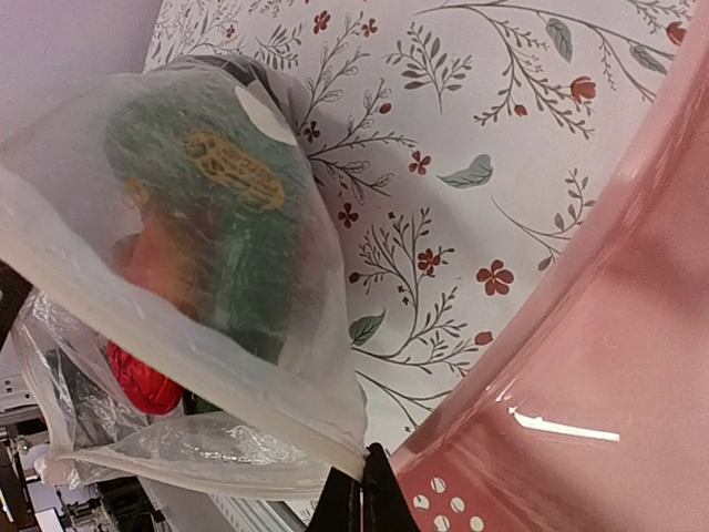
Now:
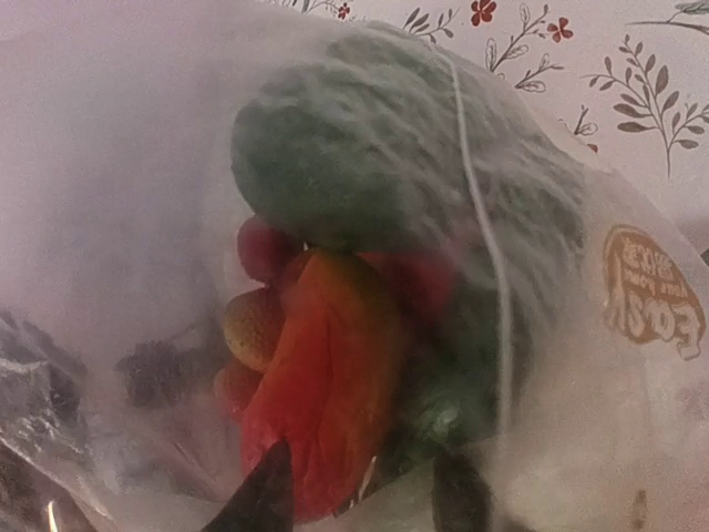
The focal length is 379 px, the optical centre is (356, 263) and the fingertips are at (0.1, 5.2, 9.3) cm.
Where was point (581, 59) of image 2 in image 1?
[381, 45]
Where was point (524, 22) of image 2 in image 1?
[346, 26]
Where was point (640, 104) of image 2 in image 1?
[420, 68]
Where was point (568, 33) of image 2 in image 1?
[374, 29]
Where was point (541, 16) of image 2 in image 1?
[358, 19]
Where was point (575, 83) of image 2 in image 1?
[377, 63]
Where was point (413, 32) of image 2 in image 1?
[275, 44]
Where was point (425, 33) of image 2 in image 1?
[283, 44]
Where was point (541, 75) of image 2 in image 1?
[355, 62]
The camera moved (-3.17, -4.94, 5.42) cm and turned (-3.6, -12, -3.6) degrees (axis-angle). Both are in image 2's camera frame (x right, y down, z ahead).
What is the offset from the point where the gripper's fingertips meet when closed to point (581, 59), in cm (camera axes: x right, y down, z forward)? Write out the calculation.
Same point in image 1: (381, 45)
Lens distortion: too large to triangulate
Estimated depth ≈ 12.1 cm
Right of the camera ≈ 9.3 cm
Down from the camera ≈ -8.4 cm
Offset = (right, down, depth) − fingertips = (9.3, -8.4, 12.1) − (0.1, 5.2, 9.3) = (9.2, -13.6, 2.8) cm
Between the fingers? no
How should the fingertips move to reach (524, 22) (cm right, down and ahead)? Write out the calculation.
Same point in image 1: (346, 26)
Lens distortion: too large to triangulate
Estimated depth ≈ 13.7 cm
Right of the camera ≈ 7.7 cm
Down from the camera ≈ -11.0 cm
Offset = (right, down, depth) − fingertips = (7.7, -11.0, 13.7) − (0.1, 5.2, 9.3) = (7.6, -16.2, 4.4) cm
Between the fingers? no
